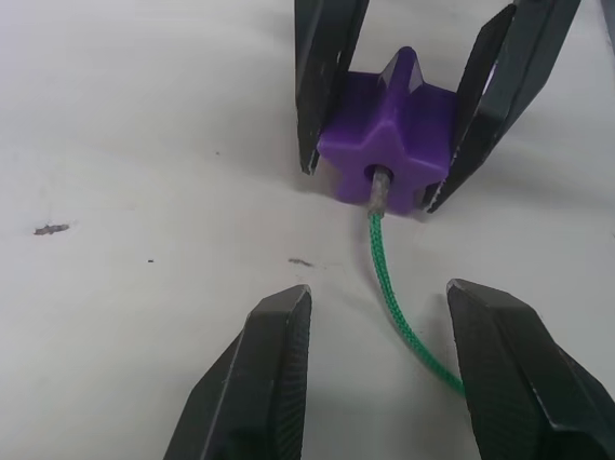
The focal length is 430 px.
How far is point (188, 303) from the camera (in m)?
0.098
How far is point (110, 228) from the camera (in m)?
0.105
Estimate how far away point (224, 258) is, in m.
0.104
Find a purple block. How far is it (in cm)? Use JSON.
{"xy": [391, 121], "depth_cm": 9.1}
